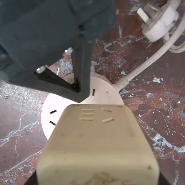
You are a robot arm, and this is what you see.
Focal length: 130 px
<question>Taking depth into account, what's the distance between the plug at pixel 95,147 and pixel 37,134? Tell me briefly.</question>
<answer>About 0.156 m.</answer>
<question>What's the range from the camera to the plug at pixel 95,147? Tell me briefly.</question>
<answer>Approximately 0.064 m.</answer>
<question>pixel 172,90 vs pixel 136,138, which is further away
Tell me briefly.</question>
<answer>Pixel 172,90, by depth.</answer>
<question>Pixel 100,94 and pixel 37,134: which is further from the camera? Tell me briefly.</question>
<answer>Pixel 37,134, I'd say.</answer>
<question>Relative to the camera, is pixel 139,29 farther off than pixel 91,28? (Y/N)</question>
<answer>Y</answer>
<question>i need the depth for pixel 129,16
Tell me briefly.</question>
<answer>It's roughly 0.158 m from the lens.</answer>
